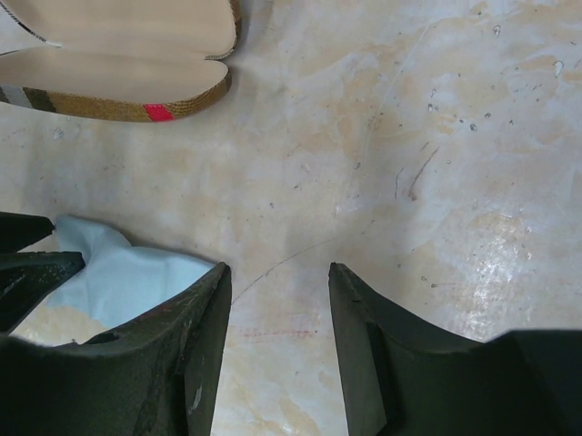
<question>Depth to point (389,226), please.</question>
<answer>17.6 centimetres.</answer>
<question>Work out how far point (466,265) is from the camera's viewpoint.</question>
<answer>16.5 centimetres.</answer>
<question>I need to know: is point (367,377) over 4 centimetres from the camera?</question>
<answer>Yes.</answer>
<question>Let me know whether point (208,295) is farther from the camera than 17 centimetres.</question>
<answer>No.</answer>
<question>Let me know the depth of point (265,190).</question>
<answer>19.5 centimetres.</answer>
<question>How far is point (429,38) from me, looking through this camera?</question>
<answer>16.4 centimetres.</answer>
